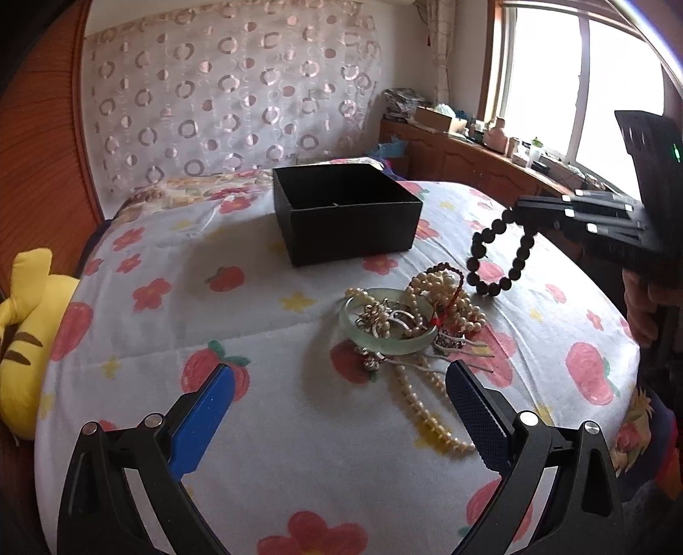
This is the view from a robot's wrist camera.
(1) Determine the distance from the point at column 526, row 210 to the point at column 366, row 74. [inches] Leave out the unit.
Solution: 87.7
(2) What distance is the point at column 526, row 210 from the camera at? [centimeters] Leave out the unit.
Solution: 15.5
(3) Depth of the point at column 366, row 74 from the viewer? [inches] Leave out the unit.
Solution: 63.0
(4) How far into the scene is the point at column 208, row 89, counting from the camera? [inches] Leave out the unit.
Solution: 50.4
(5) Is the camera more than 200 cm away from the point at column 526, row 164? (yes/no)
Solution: no
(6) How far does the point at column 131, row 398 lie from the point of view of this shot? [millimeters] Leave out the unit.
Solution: 126
